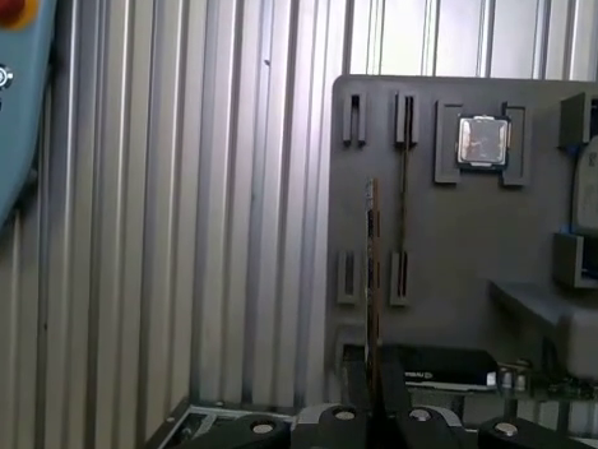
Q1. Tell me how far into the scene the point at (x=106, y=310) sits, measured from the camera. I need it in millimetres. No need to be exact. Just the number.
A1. 387

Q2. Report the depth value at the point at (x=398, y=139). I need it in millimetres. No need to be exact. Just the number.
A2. 336

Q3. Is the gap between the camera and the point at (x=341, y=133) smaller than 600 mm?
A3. yes

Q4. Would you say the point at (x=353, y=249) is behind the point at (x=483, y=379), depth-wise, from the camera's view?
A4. yes

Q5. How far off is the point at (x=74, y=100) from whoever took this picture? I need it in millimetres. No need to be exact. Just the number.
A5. 381

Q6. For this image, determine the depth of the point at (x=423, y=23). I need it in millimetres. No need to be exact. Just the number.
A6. 351

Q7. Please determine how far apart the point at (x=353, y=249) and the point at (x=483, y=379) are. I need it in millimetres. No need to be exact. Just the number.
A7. 122

